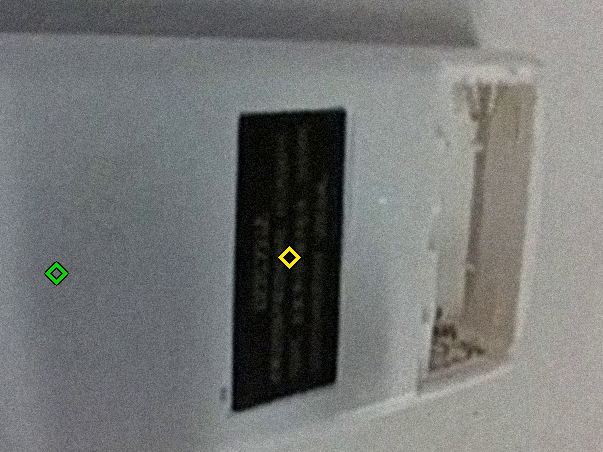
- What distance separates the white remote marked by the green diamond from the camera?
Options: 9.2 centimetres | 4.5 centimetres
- 9.2 centimetres
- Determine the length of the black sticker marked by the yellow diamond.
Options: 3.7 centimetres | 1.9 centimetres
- 3.7 centimetres
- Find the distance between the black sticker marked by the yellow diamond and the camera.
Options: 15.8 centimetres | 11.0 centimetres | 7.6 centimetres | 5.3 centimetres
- 11.0 centimetres
